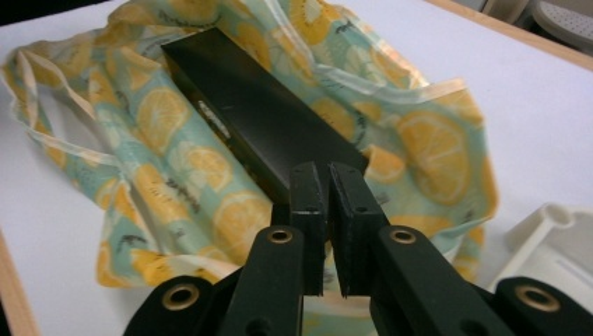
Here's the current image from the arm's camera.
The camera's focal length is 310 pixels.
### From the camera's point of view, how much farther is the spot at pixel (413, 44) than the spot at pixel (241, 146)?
approx. 0.162m

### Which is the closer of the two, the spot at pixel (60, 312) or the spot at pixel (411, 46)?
the spot at pixel (60, 312)

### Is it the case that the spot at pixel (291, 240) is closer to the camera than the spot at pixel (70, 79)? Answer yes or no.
yes

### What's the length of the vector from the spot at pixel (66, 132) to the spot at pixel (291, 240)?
approx. 0.239m

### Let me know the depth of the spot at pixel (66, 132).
approx. 0.228m

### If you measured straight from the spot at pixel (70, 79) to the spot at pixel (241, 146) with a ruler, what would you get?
approx. 0.163m

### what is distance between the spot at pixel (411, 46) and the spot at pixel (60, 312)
approx. 0.372m

